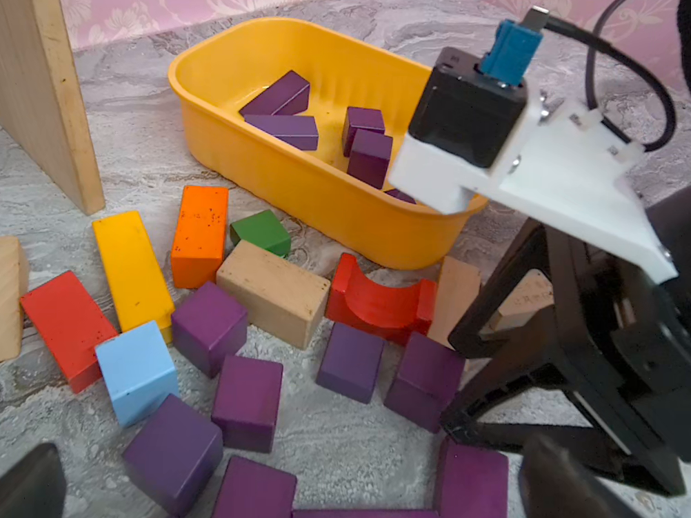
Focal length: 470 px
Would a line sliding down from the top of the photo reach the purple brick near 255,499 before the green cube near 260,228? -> No.
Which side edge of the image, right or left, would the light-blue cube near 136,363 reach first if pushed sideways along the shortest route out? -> Left.
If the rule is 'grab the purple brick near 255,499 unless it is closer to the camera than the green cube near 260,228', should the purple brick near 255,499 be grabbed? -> No.
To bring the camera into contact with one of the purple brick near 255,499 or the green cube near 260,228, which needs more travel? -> The green cube.
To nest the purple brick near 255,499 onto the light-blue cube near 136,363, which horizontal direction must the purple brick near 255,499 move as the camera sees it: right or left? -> Left.
